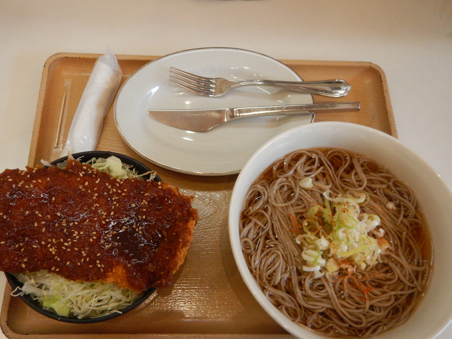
the white ceramic plate near (219,139) size along longest axis: 21.6 cm
estimated width of the wooden tray near (211,255): 42.1 cm
the silver fork near (227,84) to the white ceramic plate near (219,139) straight line: 7.1 cm
